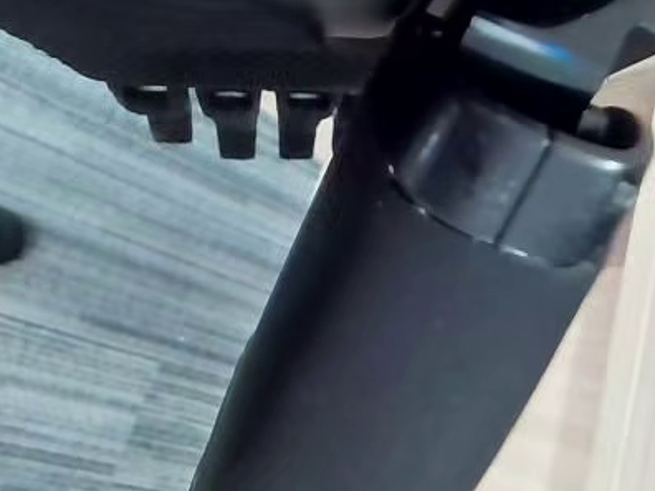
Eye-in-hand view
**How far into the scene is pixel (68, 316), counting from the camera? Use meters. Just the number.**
0.548

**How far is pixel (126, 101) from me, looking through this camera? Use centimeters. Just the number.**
9.9

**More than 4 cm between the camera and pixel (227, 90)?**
Yes

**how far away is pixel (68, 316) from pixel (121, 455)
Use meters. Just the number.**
0.173

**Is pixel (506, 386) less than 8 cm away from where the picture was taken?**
Yes

